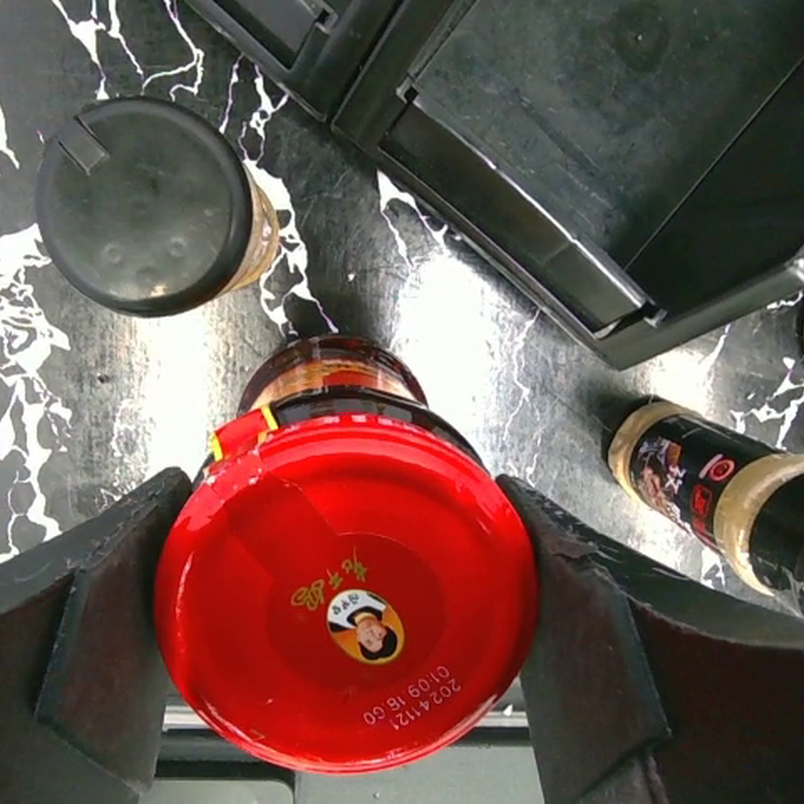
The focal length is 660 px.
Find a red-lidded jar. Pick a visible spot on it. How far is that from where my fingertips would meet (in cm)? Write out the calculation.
Where the fingertips would meet: at (352, 493), depth ≈ 14.9 cm
Red-lidded jar: at (349, 573), depth ≈ 10.5 cm
Ahead = object depth − fingertip depth = 10.5 − 14.9 = -4.4 cm
Right of the fingertips ≈ 0.0 cm
Down from the fingertips ≈ 0.7 cm
Straight-line distance = √(ahead² + right² + down²) = √((-4.4)² + 0.0² + 0.7²) = 4.5 cm
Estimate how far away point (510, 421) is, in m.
0.244
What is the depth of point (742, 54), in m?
0.218
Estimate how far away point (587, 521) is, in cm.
25.6
